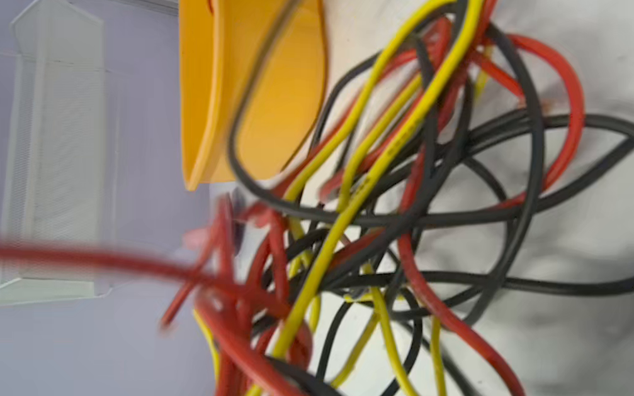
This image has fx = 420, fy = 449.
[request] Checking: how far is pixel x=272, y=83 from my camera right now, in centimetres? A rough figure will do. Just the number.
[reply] 25
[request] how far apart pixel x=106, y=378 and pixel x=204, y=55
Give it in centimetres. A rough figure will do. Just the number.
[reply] 43
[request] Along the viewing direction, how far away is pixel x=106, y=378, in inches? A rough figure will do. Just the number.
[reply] 24
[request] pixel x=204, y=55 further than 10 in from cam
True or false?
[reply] True
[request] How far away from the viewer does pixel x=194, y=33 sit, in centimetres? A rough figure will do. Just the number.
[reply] 41
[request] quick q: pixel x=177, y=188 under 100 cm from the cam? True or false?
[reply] True
